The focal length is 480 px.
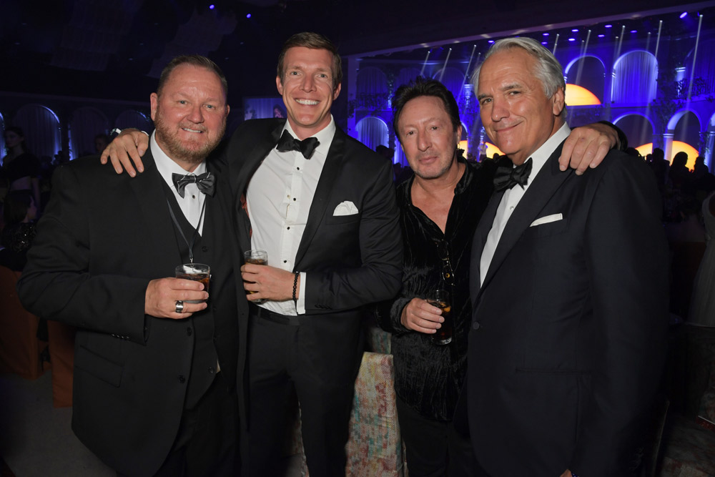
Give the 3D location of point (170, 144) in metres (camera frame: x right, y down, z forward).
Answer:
(-0.71, -0.36, 1.81)

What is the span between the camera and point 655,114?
1328cm

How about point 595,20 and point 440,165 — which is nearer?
point 440,165

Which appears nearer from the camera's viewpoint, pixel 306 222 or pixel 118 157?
pixel 118 157

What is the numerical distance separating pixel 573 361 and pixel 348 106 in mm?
14535

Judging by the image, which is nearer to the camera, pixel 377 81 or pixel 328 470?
pixel 328 470

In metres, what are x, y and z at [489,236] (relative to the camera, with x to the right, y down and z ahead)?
(0.47, -0.01, 1.68)

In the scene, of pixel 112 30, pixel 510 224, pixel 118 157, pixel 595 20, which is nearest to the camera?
pixel 510 224

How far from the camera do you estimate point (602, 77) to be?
1445 cm

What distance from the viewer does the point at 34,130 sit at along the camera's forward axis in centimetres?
1662

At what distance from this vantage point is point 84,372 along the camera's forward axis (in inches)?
66.6

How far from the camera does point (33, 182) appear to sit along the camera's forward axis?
6.13 metres

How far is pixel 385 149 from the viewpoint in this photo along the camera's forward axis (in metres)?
9.34

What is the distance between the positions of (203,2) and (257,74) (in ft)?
9.24

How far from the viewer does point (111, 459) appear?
1682 mm

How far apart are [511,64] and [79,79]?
53.5 ft

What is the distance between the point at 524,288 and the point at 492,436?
51 cm

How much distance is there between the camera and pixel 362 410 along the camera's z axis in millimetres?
2502

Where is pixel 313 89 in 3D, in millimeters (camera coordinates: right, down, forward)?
(-194, -658, 2096)

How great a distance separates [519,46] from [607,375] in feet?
3.39

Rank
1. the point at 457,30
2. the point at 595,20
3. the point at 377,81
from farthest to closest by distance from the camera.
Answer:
the point at 377,81, the point at 457,30, the point at 595,20

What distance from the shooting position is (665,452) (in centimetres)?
248

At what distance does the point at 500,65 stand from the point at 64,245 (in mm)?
1559
